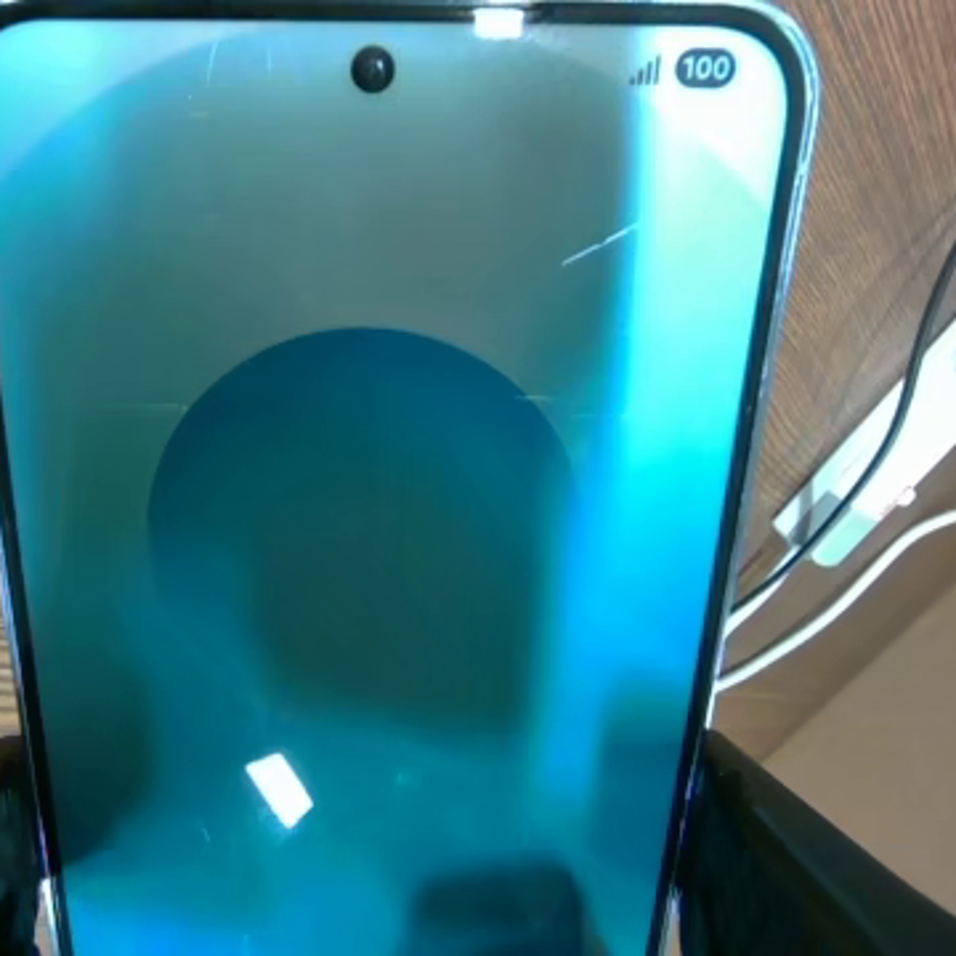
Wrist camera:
- In the wrist camera image, what side-to-side and up-down translation aligns the tool tip with the phone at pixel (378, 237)? Roughly is fine.
- Adjust 0 in to the right and 2 in up.
